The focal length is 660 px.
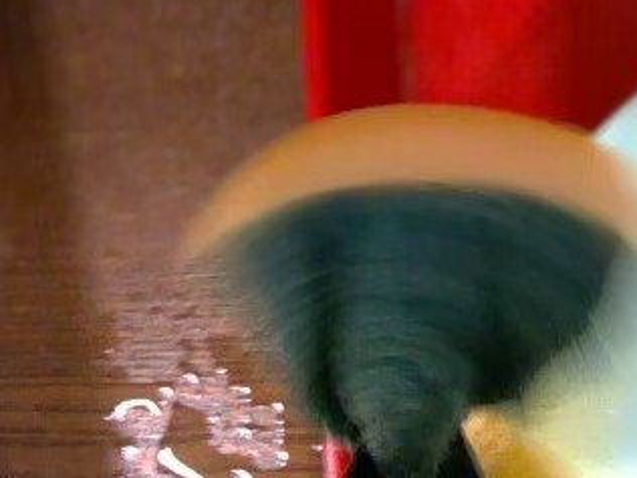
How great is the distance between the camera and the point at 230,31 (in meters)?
0.15

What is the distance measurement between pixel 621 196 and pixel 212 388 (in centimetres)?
10.9

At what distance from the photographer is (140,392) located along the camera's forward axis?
0.18 m

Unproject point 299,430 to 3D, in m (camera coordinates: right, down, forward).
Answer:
(-0.004, 0.047, 0.163)

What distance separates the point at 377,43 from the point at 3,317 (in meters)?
0.13

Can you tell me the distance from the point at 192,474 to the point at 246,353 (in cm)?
3.9

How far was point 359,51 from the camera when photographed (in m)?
0.13

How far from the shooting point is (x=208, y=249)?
0.16 m

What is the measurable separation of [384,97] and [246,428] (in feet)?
0.29

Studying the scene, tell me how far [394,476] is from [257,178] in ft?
0.29

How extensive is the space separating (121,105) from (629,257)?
120 millimetres

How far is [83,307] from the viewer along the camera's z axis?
0.592 feet

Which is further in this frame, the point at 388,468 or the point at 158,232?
the point at 158,232

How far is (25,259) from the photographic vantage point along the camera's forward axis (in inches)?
7.27

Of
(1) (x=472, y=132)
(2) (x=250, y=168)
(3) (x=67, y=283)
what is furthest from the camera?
(3) (x=67, y=283)

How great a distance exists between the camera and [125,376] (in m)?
0.18

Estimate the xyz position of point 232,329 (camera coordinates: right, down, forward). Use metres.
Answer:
(-0.020, 0.022, 0.164)

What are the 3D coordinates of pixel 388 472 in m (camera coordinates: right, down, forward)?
(0.008, 0.028, 0.077)

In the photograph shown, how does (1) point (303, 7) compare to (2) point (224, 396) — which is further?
(2) point (224, 396)

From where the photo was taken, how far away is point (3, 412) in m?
0.20

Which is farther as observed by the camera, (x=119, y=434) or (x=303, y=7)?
(x=119, y=434)

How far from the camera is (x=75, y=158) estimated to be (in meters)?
0.17

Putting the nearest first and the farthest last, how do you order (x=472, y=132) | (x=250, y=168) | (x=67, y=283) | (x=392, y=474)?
(x=392, y=474), (x=472, y=132), (x=250, y=168), (x=67, y=283)
